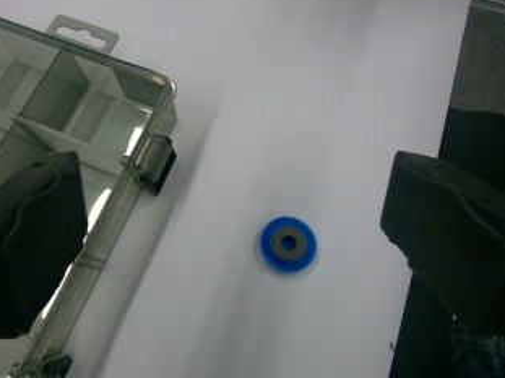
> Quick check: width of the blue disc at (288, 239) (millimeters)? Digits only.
29
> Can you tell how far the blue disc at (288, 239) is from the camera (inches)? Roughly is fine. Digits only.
7
